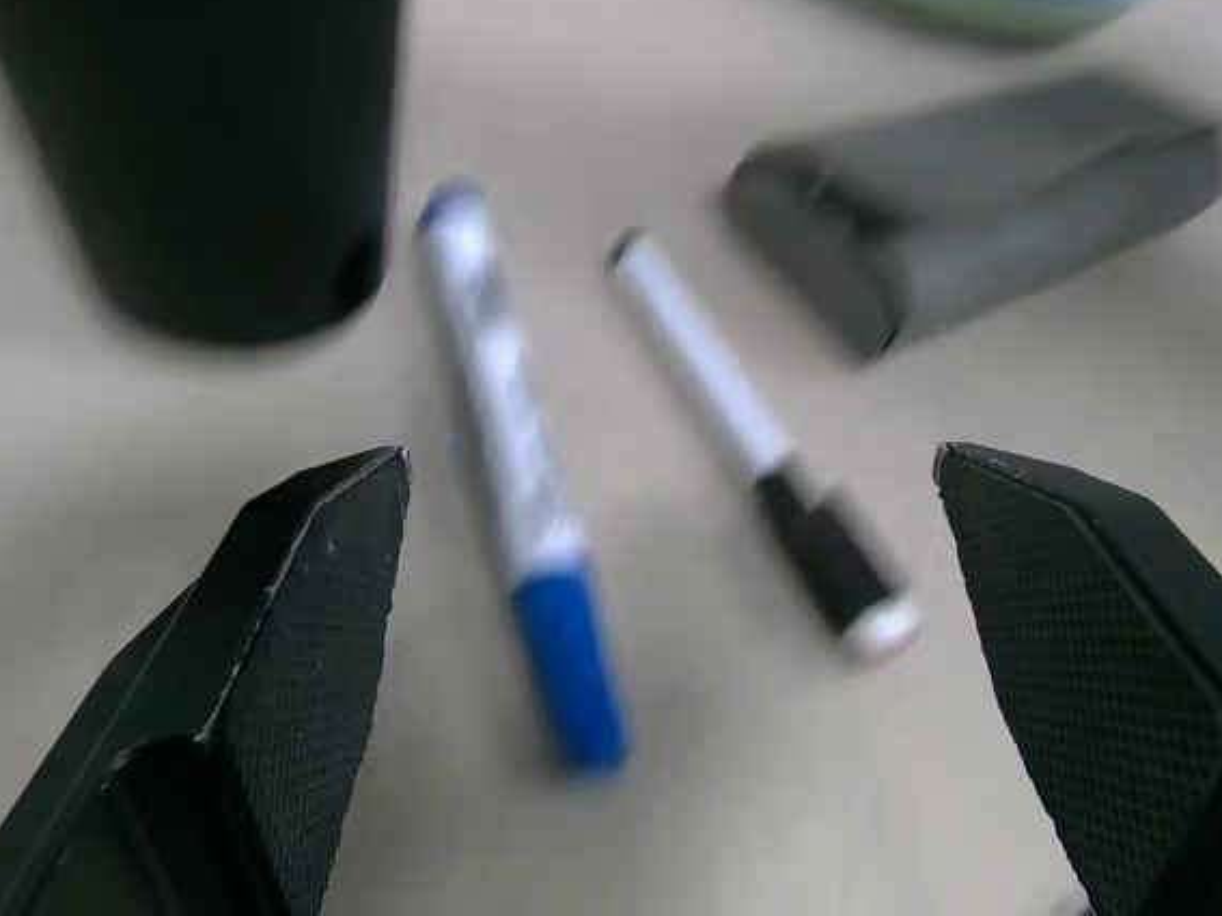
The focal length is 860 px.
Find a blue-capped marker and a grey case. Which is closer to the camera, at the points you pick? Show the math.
Blue-capped marker: at (542, 537), depth ≈ 13.6 cm
Grey case: at (906, 225), depth ≈ 18.6 cm
Comparison: 13.6 < 18.6
Closer: blue-capped marker
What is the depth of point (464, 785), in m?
0.120
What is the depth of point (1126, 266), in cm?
24.0
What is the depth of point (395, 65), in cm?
14.4
